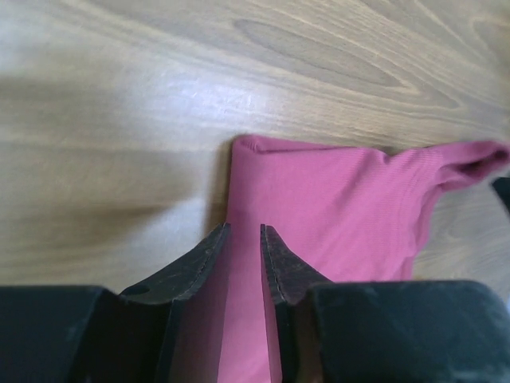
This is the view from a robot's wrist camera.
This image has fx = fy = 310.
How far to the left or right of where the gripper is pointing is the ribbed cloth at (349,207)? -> right: 7.3 centimetres
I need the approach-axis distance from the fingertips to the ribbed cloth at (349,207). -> 5.4 centimetres
